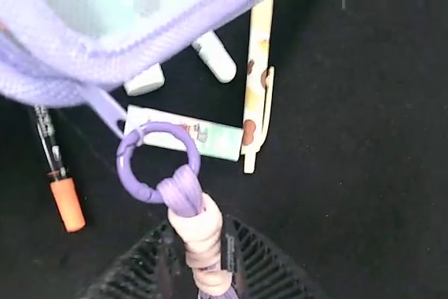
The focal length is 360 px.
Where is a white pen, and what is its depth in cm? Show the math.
Location: (208, 46)
Edge pixels: (207, 64), (226, 51)
Size in pixels = √((226 - 207)² + (64 - 51)²) = 23 px
Physical size ≈ 1.3 cm
Depth = focal length · physical size / size in pixels = 360 · 1.3 / 23 = 20.3 cm
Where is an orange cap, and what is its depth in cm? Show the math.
Location: (64, 189)
Edge pixels: (60, 180), (77, 230)
Size in pixels = √((77 - 60)² + (230 - 180)²) = 53 px
Physical size ≈ 2.6 cm
Depth = focal length · physical size / size in pixels = 360 · 2.6 / 53 = 17.7 cm
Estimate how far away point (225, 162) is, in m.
0.204
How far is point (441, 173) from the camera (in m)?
0.235
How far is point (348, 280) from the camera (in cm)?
22.4
